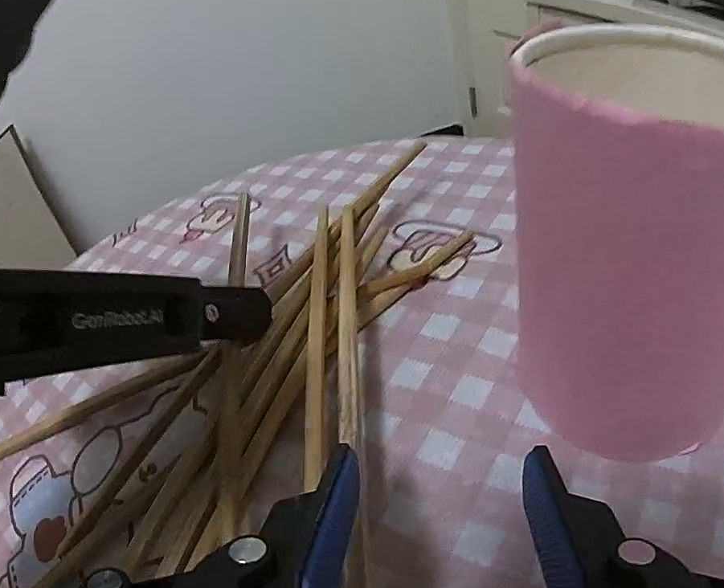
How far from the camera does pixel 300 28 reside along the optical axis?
4.412 ft

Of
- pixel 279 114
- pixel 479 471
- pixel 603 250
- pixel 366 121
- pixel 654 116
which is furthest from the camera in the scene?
pixel 366 121

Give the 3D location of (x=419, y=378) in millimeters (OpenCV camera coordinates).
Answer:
(20, 30, 176)

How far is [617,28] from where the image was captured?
115 millimetres

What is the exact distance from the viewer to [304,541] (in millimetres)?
81

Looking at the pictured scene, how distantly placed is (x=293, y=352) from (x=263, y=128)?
144.8 centimetres

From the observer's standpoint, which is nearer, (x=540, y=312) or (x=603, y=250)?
(x=603, y=250)

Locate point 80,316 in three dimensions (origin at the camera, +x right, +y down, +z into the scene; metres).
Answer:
(-0.056, 0.003, 0.087)

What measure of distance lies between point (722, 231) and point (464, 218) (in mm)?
172

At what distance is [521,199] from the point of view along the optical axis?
11.4cm

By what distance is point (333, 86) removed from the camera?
1.491 metres

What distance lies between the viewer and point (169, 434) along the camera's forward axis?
181 millimetres

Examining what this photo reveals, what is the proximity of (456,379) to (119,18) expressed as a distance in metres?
1.457

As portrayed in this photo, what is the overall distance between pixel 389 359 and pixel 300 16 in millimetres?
1442

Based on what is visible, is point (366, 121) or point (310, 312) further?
point (366, 121)

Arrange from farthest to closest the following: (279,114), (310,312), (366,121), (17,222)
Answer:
(366,121) > (279,114) > (17,222) > (310,312)

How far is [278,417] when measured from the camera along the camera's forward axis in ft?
0.550

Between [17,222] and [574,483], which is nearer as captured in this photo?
[574,483]

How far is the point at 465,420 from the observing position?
0.158 meters

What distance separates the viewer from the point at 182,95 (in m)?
1.333

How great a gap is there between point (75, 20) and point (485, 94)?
1288mm

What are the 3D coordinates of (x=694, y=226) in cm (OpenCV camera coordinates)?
(5.9, -1.4, 7.4)

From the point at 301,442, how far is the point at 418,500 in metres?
0.046
